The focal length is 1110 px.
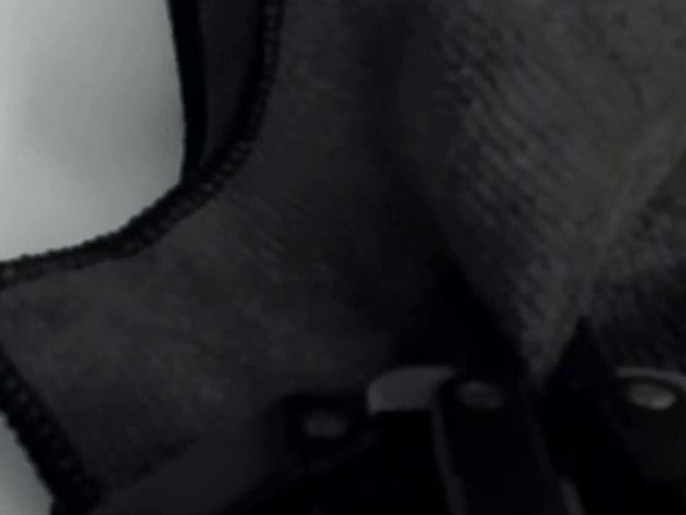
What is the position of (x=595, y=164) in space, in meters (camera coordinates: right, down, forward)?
(0.030, -0.011, 0.133)

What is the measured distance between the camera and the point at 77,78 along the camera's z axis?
9.87 inches

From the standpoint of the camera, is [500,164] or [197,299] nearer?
[500,164]

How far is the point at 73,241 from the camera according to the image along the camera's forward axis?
24.5 cm

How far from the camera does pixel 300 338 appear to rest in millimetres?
162

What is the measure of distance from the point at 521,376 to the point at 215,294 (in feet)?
0.166

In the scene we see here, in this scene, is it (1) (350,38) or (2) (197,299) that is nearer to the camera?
(1) (350,38)

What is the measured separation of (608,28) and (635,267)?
3.1cm

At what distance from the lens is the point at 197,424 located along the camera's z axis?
16.3cm

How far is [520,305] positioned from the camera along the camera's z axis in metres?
0.131

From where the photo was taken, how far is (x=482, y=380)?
0.436 ft

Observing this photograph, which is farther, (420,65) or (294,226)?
(294,226)

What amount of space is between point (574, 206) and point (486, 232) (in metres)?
0.011

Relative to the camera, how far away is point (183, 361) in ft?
0.541

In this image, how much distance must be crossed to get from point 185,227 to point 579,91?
0.062 m

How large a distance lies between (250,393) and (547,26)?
0.220 ft

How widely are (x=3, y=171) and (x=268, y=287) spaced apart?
10.7cm

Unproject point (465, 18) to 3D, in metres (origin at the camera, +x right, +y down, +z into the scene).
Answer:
(0.015, -0.029, 0.133)

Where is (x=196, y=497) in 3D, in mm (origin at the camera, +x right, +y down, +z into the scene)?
(-14, 23, 107)

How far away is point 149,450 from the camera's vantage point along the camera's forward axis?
6.46 inches

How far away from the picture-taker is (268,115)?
0.156 m
